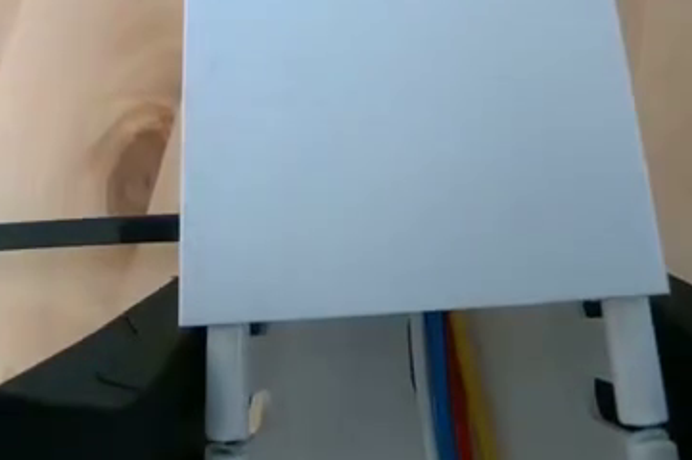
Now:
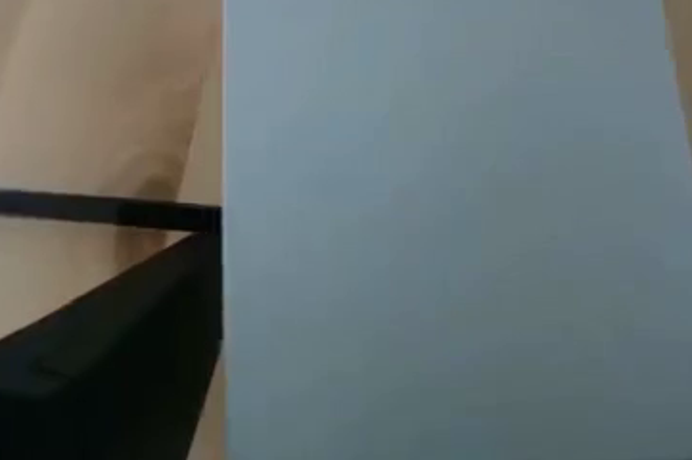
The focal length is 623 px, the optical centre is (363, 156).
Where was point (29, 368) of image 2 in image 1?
on the gripper
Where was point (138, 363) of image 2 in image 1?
on the gripper
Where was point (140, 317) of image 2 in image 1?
on the gripper
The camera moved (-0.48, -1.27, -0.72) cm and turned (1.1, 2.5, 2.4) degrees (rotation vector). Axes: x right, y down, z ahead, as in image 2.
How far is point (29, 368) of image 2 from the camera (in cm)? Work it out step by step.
In image 1: it moves with the camera, so can't triangulate
Estimated depth ~ 5.9 cm
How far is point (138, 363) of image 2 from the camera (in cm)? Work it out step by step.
In image 1: it moves with the camera, so can't triangulate
Estimated depth ~ 7.2 cm
